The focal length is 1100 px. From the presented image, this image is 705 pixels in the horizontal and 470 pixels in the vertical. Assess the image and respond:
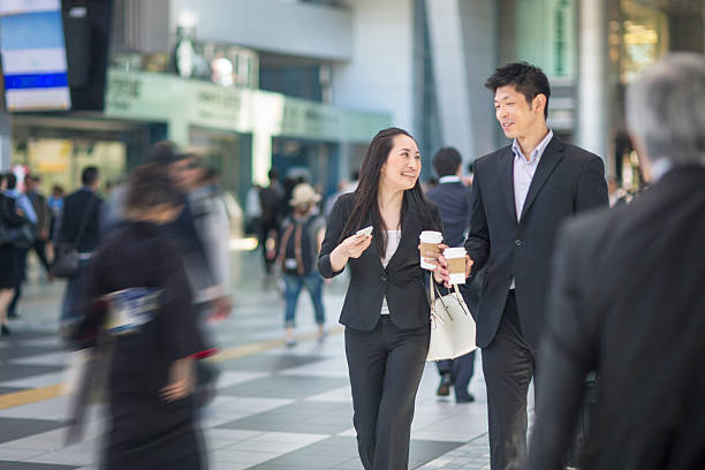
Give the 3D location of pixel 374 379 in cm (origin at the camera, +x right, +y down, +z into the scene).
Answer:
(10, 65, 496)

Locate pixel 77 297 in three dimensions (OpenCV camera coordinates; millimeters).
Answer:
(-1010, 231, 4035)

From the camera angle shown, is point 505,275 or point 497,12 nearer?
point 505,275

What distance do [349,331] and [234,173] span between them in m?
27.2

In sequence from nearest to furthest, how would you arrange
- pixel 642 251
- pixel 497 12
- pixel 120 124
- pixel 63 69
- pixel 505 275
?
pixel 642 251 < pixel 505 275 < pixel 63 69 < pixel 120 124 < pixel 497 12

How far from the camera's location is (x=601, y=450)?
222 cm

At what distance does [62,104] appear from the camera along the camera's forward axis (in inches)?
505

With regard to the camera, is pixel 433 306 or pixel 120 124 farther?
pixel 120 124

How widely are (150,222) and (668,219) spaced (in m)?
2.21

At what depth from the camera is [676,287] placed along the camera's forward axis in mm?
2170

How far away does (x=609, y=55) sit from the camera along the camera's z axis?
42812mm

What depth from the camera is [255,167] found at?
105 feet

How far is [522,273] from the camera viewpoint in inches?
183

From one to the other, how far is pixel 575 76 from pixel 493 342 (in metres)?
38.9

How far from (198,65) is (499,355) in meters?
26.0

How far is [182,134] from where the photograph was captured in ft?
90.4

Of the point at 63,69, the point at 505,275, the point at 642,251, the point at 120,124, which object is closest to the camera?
the point at 642,251

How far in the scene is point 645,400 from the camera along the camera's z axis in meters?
2.16

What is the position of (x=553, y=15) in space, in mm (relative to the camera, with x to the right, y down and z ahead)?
(7751, -8462, 42344)

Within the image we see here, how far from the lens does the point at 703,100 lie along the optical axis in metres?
2.21

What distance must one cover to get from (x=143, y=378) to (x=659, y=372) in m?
2.11

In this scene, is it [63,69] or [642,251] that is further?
[63,69]

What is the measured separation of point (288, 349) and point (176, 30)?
1923 centimetres
